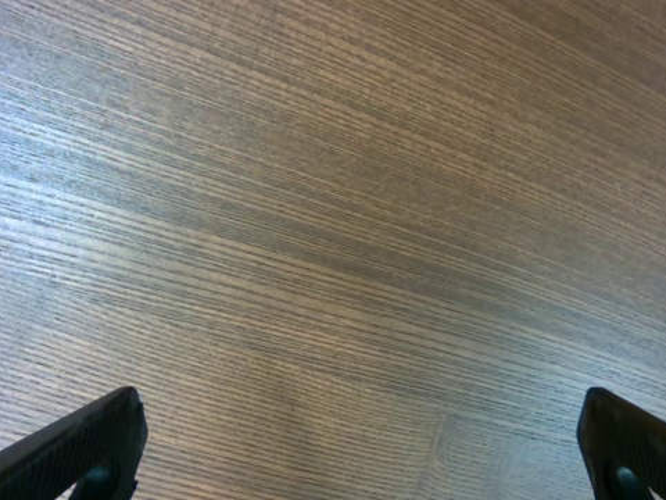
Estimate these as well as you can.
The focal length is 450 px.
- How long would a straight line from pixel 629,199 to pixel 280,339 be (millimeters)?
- I get 185 millimeters.
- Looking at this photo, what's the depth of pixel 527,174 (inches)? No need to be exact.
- Approximately 8 inches.
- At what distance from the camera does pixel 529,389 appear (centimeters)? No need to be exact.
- The camera is 20 centimeters from pixel 529,389.
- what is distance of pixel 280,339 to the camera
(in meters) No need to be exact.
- That's 0.18 meters.
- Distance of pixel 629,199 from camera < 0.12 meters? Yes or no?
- No.
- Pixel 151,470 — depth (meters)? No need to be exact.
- The depth is 0.17 meters.
